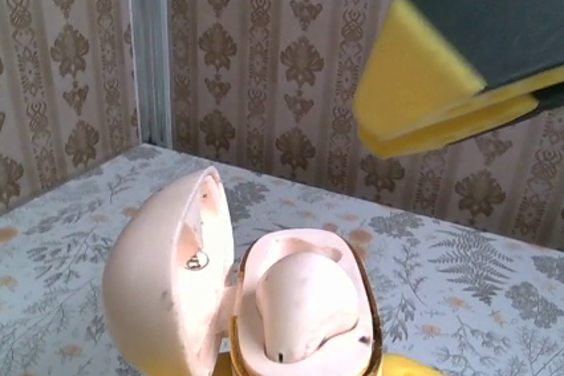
Input: In the robot's view, is the cream-white seated earbud wider than 3 centimeters? True or false?
Output: False
Input: Determine if the lid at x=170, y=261 sits right or left of the cream-white seated earbud in the picture.
Output: left
